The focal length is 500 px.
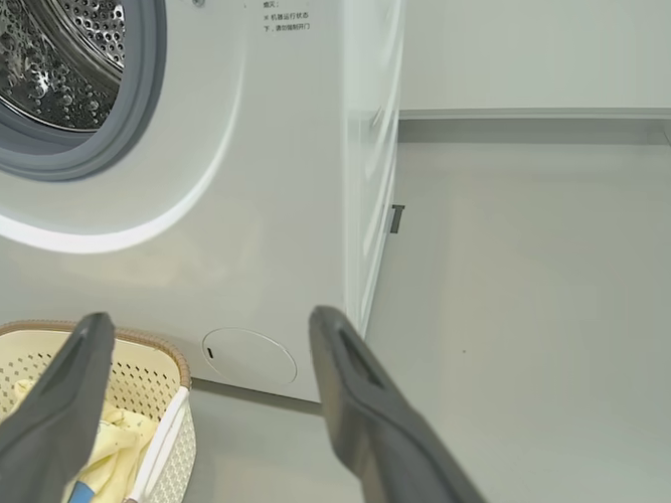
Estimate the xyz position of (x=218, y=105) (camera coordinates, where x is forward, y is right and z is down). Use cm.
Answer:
(35.8, -8.4, -10.7)

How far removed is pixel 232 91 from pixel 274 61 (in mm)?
43

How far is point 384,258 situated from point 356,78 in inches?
18.27

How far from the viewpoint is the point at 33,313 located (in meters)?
0.573

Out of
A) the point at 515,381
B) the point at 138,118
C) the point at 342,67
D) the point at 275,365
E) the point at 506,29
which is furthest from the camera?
the point at 506,29

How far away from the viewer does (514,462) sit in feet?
1.781

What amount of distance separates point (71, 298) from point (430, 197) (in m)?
0.610

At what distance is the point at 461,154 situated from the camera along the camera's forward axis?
3.312ft

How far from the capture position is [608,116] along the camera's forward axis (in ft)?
3.217

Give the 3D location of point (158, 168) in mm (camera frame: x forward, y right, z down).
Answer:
(411, -150, -72)

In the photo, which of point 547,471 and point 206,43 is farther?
point 547,471

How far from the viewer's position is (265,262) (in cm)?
43.3

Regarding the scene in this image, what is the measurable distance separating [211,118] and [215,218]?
8.5cm

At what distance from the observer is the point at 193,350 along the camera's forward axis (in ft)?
1.782

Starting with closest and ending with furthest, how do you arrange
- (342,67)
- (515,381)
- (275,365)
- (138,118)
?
(342,67)
(138,118)
(275,365)
(515,381)

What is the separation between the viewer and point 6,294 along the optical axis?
1.831 feet

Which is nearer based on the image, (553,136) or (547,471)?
(547,471)

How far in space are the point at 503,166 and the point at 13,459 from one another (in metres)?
0.980

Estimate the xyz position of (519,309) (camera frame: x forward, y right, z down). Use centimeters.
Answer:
(70.6, 22.5, 7.4)

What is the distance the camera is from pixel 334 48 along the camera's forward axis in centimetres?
30.9

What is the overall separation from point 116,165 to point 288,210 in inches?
6.56

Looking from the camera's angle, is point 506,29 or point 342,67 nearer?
point 342,67

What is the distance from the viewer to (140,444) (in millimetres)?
495
